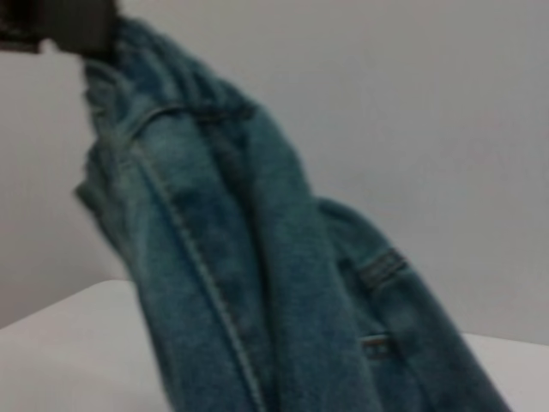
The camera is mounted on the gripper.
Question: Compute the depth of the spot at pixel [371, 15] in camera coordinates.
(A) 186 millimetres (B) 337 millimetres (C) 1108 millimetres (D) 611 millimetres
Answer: (B) 337 millimetres

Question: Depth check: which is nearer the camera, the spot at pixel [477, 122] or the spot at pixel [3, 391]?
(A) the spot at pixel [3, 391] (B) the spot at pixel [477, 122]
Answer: (B) the spot at pixel [477, 122]

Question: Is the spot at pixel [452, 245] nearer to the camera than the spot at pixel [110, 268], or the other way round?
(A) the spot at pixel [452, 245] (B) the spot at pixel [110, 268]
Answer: (A) the spot at pixel [452, 245]

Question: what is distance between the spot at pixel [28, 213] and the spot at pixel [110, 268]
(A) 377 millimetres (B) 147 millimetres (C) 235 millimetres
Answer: (B) 147 millimetres

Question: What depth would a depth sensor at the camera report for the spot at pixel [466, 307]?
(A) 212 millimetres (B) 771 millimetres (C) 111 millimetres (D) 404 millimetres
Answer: (D) 404 millimetres

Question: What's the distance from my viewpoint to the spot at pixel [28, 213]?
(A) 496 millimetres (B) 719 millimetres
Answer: (B) 719 millimetres

